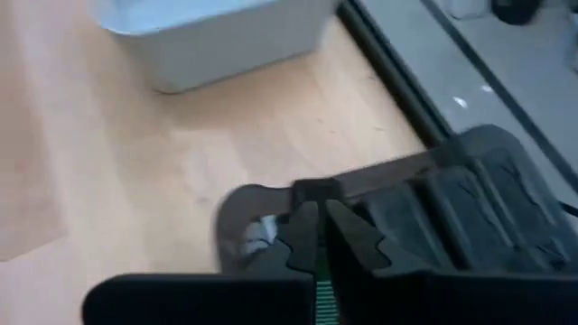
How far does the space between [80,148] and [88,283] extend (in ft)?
0.35

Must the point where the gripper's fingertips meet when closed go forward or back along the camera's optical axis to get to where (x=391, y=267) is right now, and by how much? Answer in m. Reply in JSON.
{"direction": "back", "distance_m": 0.048}

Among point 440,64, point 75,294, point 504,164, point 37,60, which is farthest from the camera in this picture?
point 440,64

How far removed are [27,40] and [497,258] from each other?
0.41m

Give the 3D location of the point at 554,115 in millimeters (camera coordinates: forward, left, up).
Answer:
(1378, -1253, 226)

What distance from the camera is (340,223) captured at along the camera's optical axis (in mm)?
85

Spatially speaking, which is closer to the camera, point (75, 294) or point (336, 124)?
point (75, 294)

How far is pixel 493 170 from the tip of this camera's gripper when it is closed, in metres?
0.12

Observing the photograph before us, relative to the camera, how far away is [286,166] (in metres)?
0.25

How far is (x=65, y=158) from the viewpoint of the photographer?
23.6 centimetres

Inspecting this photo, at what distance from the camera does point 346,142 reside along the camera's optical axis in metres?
0.26

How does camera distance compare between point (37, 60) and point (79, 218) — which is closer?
point (79, 218)

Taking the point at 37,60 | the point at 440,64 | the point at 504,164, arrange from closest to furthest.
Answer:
the point at 504,164 → the point at 37,60 → the point at 440,64

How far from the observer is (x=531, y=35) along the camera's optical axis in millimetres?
1552

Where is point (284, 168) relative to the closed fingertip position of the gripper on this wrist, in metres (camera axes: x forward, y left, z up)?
(0.141, 0.016, 0.014)

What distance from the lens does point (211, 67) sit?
25.0cm

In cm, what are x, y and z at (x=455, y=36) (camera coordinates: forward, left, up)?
(150.0, -85.0, 65.1)

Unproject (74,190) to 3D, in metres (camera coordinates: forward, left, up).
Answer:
(0.228, 0.169, -0.021)

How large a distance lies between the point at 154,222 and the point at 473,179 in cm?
21.9

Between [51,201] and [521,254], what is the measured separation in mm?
315

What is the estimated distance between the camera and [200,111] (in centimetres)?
26.3

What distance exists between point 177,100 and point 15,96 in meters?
0.14

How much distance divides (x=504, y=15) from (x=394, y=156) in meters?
1.85

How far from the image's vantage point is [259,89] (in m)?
0.28

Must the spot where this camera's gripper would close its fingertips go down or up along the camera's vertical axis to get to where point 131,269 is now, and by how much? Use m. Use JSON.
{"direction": "down", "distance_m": 0.059}

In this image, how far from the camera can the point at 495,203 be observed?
16.2cm

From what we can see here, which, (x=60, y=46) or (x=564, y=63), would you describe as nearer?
(x=60, y=46)
